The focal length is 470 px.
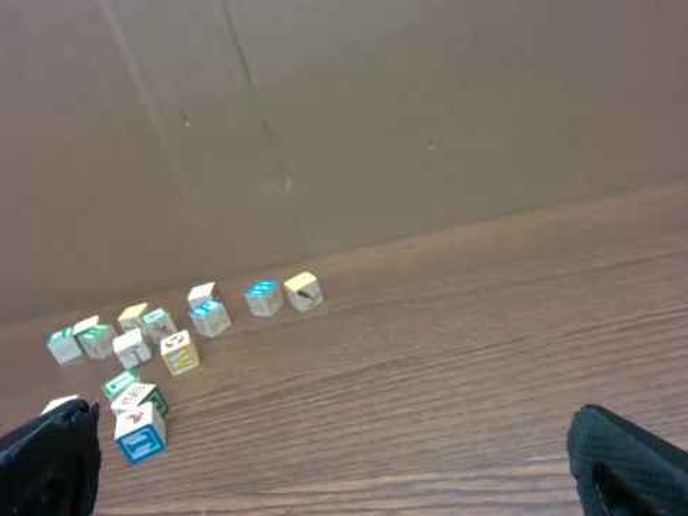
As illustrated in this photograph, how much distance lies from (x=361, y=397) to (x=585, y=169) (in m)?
0.407

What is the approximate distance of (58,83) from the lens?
0.594 metres

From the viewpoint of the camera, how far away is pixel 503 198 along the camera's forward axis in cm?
59.3

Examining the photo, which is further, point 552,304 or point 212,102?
point 212,102

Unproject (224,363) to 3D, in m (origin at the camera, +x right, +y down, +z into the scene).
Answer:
(-0.122, 0.108, 0.477)

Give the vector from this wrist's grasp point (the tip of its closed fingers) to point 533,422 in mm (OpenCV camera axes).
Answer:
(125, 74, 211)

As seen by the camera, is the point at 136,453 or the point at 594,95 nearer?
the point at 136,453

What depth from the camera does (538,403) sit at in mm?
320

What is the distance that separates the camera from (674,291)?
14.98 inches

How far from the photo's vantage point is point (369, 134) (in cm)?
57.6

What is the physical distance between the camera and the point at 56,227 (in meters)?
0.699

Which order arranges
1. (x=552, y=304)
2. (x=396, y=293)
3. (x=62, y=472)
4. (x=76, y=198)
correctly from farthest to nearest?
1. (x=76, y=198)
2. (x=396, y=293)
3. (x=552, y=304)
4. (x=62, y=472)

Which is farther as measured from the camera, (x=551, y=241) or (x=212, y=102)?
(x=212, y=102)

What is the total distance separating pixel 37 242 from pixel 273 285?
0.436 metres

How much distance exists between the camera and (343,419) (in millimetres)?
359

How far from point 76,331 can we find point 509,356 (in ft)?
1.676

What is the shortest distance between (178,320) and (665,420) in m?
0.523

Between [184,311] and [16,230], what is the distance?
32.8 centimetres

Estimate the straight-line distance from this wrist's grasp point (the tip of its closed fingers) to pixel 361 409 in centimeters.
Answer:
28.1

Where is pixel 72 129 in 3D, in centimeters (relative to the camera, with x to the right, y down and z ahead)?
(-36.4, -17.2, 62.1)

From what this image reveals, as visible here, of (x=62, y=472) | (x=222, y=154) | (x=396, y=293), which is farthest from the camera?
(x=222, y=154)

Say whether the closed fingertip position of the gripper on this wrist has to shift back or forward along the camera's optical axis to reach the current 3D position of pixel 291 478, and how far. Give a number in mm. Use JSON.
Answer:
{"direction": "forward", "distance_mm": 229}

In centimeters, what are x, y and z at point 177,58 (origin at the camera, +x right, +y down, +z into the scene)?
(-20.2, -24.2, 56.0)

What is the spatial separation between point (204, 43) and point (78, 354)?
1.358ft

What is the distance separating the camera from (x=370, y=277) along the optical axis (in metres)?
0.556

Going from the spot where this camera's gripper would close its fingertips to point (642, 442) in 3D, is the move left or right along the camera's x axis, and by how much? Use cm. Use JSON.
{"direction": "right", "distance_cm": 4.8}

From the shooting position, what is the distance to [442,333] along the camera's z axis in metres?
0.419
